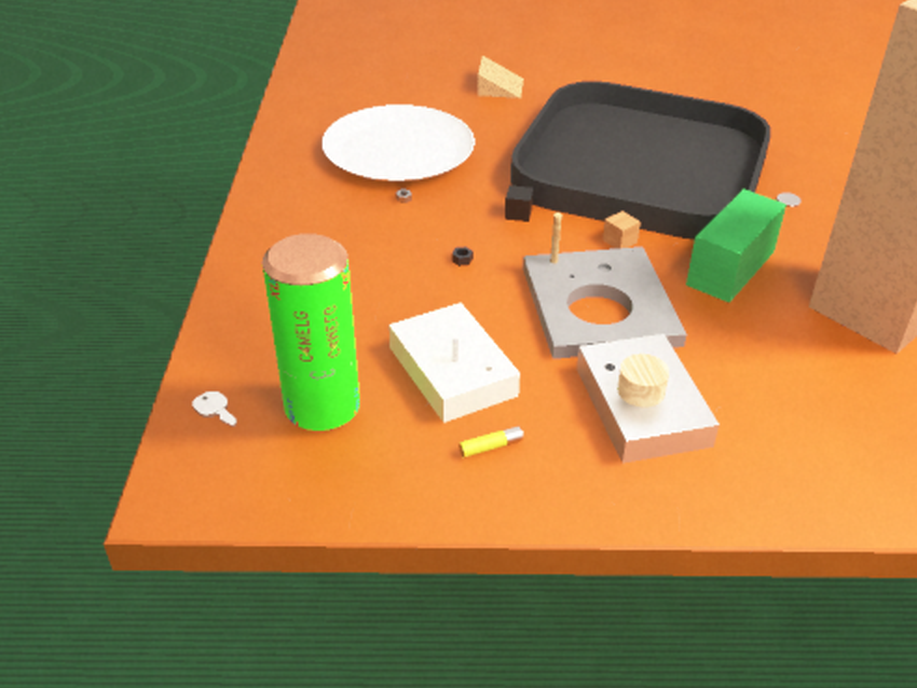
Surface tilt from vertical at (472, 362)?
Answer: ~90°.
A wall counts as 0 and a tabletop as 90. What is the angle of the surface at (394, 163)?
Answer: ~90°.
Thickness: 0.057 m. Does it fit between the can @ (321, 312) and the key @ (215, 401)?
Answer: No.
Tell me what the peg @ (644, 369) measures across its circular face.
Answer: ~0.034 m.
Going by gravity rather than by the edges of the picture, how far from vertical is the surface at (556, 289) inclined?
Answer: ~89°.
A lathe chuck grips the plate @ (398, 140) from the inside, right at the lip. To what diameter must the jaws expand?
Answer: ~0.146 m.
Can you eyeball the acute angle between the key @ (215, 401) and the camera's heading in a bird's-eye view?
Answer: ~44°.
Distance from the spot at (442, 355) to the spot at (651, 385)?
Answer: ~0.153 m.
